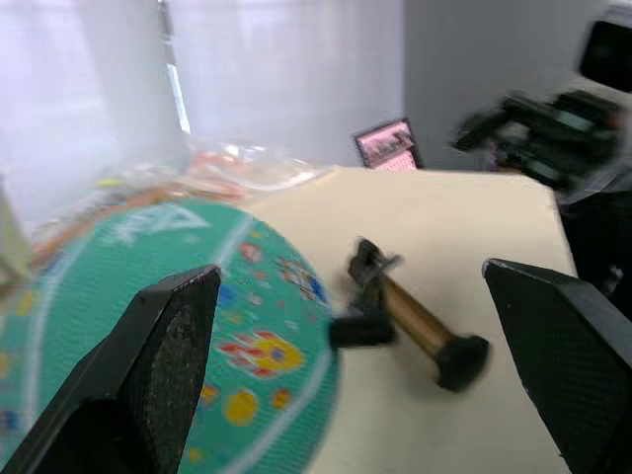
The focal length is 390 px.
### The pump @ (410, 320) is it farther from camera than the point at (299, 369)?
Yes

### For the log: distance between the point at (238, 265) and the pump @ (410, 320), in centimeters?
21.0 cm

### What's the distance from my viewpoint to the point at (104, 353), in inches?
2.4 in

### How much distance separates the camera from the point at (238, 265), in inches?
6.5 in

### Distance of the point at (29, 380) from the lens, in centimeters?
13.4 cm

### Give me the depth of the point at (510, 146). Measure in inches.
10.1 in

